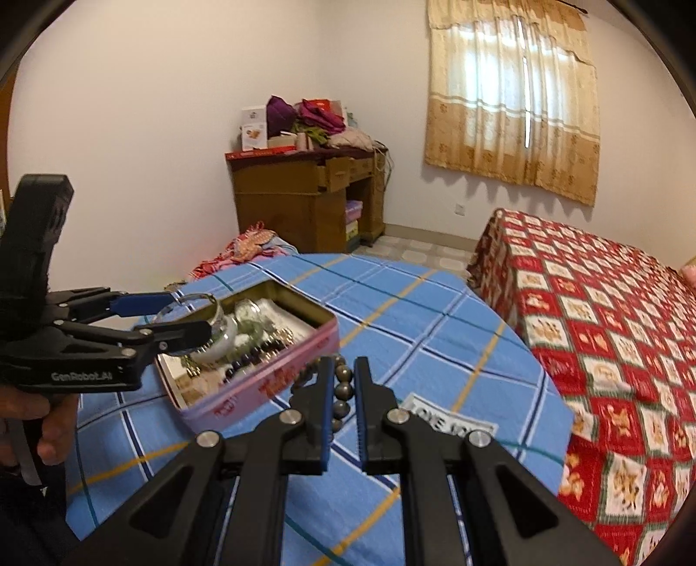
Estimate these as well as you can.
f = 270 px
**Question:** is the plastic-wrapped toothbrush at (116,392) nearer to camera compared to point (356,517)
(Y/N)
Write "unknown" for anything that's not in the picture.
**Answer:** unknown

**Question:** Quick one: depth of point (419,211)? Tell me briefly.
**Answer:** From where the picture was taken, point (419,211) is about 85.2in away.

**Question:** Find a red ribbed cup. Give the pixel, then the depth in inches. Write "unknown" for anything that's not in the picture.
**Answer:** unknown

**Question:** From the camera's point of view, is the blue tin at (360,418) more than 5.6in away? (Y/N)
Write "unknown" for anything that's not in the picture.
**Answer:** unknown

